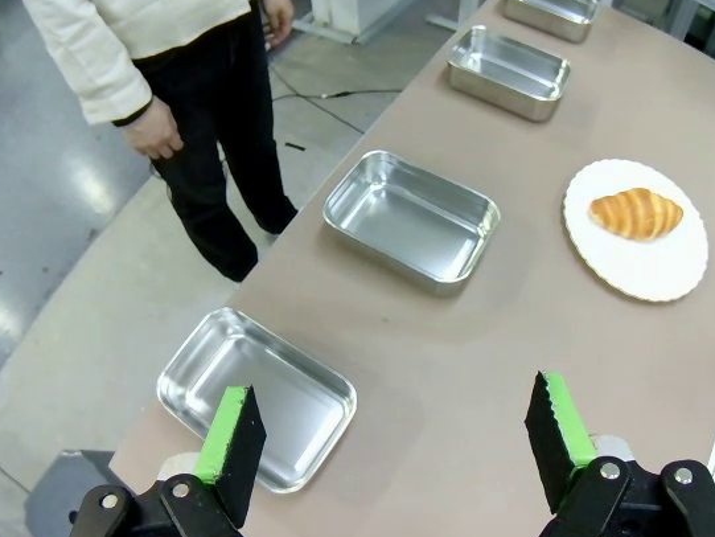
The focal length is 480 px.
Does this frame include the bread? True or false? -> True
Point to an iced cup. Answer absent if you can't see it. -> absent
